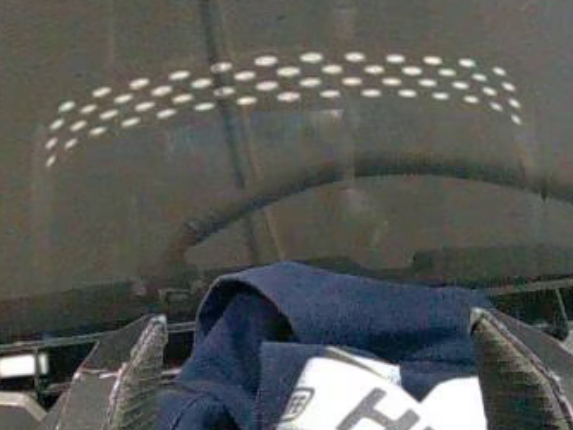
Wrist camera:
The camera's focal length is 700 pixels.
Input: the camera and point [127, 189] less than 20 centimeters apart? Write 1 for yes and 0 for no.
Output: 0
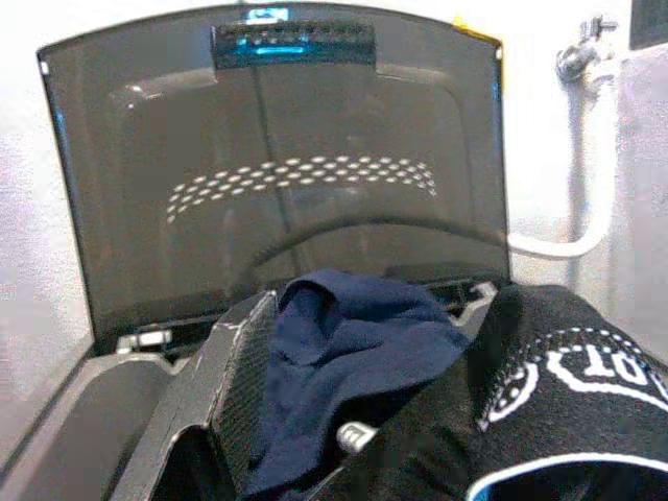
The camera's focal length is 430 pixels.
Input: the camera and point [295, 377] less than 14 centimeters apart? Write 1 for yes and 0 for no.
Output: 0
